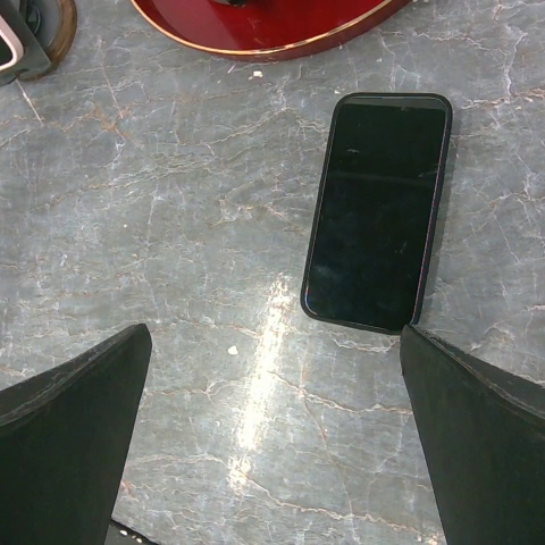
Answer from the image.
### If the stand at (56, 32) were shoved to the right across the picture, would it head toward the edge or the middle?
the middle

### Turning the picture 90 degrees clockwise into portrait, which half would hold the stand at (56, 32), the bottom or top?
top

